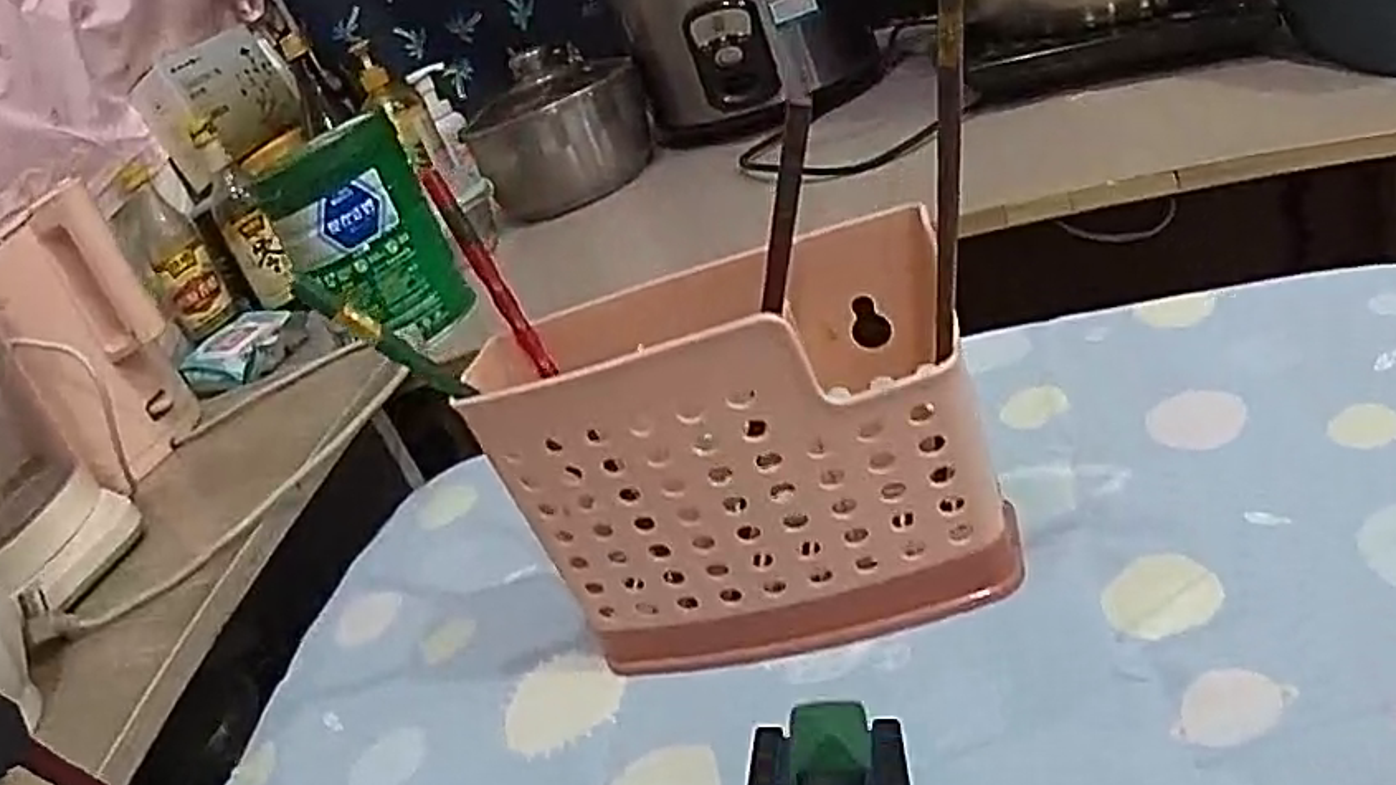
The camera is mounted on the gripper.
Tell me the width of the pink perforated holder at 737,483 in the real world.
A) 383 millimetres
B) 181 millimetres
B
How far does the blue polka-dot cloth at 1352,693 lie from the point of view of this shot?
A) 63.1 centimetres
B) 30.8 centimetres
B
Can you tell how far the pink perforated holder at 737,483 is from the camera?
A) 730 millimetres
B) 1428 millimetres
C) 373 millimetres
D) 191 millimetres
C
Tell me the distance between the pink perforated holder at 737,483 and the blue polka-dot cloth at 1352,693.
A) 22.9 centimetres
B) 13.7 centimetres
A
